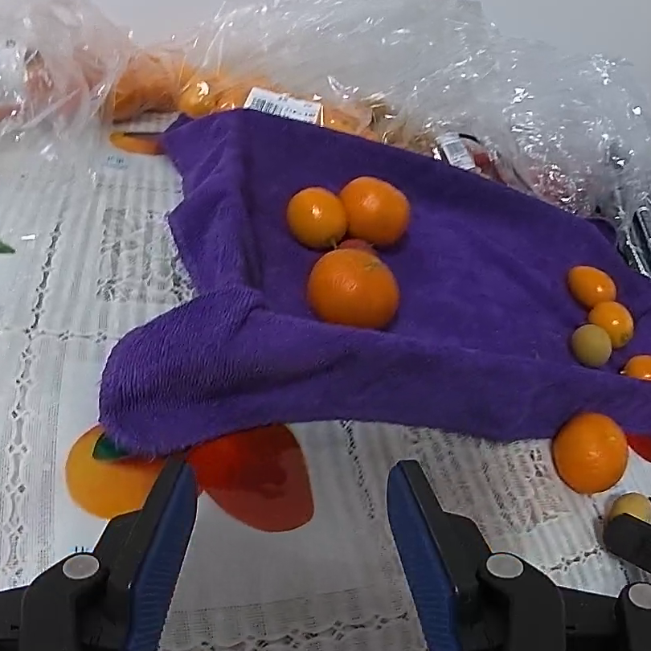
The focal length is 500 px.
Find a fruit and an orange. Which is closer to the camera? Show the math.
Fruit: pixel (378, 210), depth ≈ 26.3 cm
Orange: pixel (350, 286), depth ≈ 20.7 cm
Depths: 20.7 < 26.3
Closer to the camera: orange
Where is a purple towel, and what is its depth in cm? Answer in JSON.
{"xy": [476, 355], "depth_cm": 19.1}
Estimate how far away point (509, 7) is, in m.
0.412
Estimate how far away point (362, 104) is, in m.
0.384
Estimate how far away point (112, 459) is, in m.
0.152
